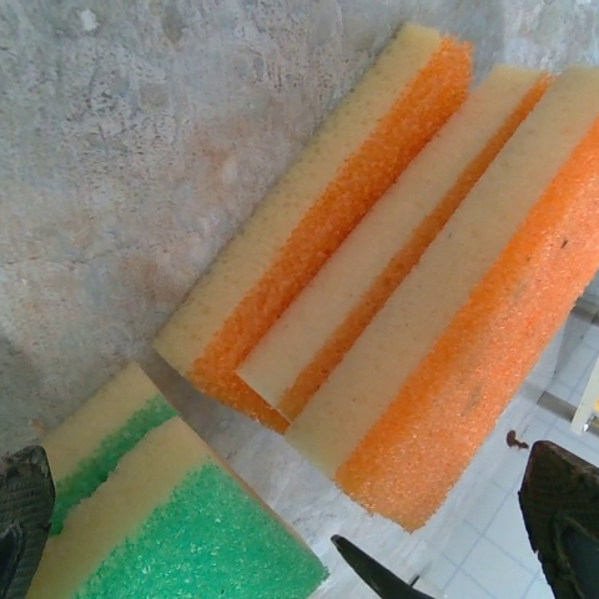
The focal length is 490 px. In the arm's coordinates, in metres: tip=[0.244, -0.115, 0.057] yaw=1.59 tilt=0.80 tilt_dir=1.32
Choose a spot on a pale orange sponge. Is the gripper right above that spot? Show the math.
Pale orange sponge: pixel (414, 86)
Going straight down, the gripper lands at: (175, 372)
Offset right in the picture ~ 0.082 m
Offset up in the picture ~ 0.049 m
Picture right, in the arm's axes = (cos(yaw), sin(yaw)) = (cos(1.59), sin(1.59)) = (-0.019, 1.000)
Picture up, in the arm's axes = (-sin(yaw), cos(yaw)) = (-1.000, -0.019)
Move = offset right * picture right + offset up * picture up = 0.082 * (-0.019, 1.000) + 0.049 * (-1.000, -0.019) = (-0.051, 0.081) m
Target = tip + move = (0.244, -0.115) + (-0.051, 0.081) = (0.193, -0.034) m
Length of the move = sqrt((-0.051)**2 + 0.081**2) = 0.096 m
Lined up (within 0.02 m)? 0.096 >= 0.02, so no
